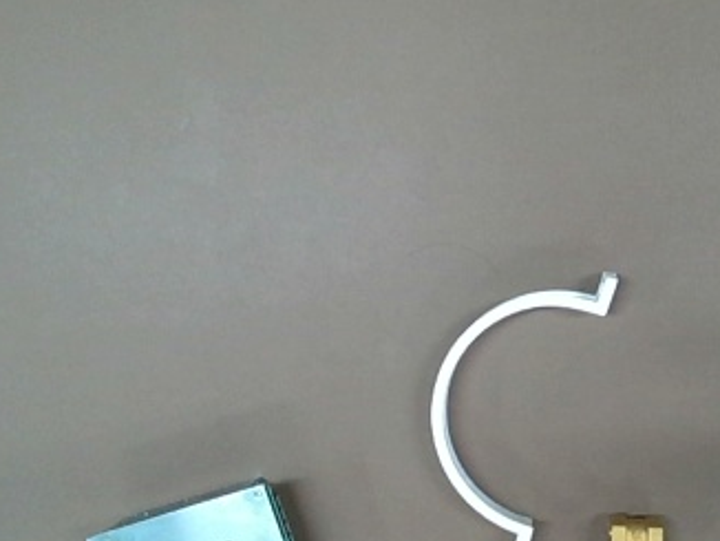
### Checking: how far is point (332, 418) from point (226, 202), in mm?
163 millimetres.

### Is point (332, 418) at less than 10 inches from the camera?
No.

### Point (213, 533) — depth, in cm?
56.8 centimetres.

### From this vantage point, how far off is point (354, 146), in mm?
584 millimetres.

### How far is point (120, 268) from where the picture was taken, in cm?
61.7 centimetres.

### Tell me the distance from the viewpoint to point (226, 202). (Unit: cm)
60.2 centimetres.

